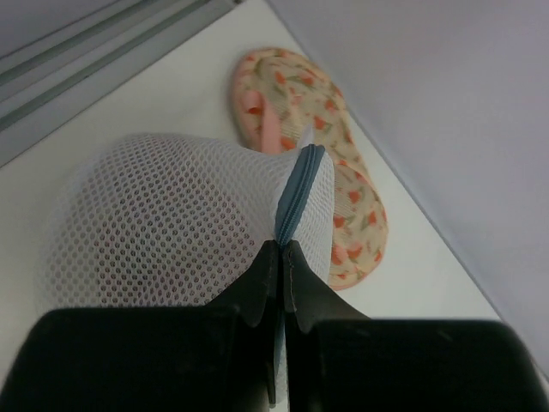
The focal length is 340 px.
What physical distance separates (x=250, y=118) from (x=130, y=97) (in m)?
0.12

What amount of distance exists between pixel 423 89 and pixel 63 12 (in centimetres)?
42.7

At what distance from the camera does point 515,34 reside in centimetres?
37.1

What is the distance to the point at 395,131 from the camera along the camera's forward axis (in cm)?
52.8

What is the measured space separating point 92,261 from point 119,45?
0.25m

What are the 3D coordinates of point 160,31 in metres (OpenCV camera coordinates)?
(-0.128, -0.189, 0.359)

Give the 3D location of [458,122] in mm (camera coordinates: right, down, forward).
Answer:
(254, -119, 470)

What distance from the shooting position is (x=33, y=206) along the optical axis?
0.25 metres

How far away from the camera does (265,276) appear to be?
100 millimetres

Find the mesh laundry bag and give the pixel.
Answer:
(171, 222)

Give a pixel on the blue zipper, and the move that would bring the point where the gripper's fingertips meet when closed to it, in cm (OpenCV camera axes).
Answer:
(300, 192), offset (0.9, -2.5, 0.4)

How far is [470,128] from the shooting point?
18.40 inches

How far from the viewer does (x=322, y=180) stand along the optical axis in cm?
16.9

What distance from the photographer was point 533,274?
60.0cm

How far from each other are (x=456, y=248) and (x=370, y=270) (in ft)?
0.96

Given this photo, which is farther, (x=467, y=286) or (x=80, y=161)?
(x=467, y=286)

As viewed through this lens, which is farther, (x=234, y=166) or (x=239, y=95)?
(x=239, y=95)

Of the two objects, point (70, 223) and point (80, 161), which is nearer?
point (70, 223)

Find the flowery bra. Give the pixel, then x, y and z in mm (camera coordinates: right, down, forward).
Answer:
[343, 162], at (82, -56, 427)

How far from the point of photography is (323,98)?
420 millimetres
